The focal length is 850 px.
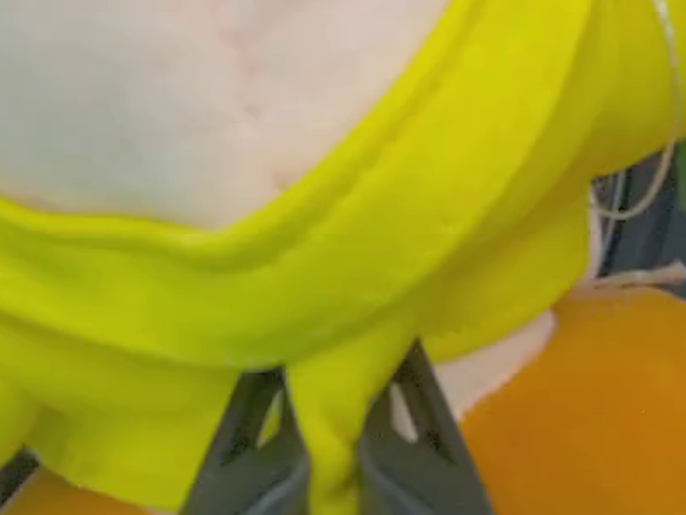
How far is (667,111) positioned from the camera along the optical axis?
0.103m

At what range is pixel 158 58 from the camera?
76mm

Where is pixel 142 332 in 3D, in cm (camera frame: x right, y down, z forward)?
(-2.2, 0.8, 9.1)

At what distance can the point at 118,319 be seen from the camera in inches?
3.60

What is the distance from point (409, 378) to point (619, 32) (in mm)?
45

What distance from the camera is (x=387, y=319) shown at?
9.3 cm

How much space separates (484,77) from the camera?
0.268 ft

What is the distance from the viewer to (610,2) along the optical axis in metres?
0.092

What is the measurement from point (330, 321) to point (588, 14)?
4.1 cm

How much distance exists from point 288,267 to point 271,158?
1.1 centimetres

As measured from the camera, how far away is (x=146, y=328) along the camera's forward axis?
9.1cm

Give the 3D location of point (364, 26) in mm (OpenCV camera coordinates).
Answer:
(1, -21, 79)

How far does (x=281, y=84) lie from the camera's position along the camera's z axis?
0.078 meters

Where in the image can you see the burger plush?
(648,514)
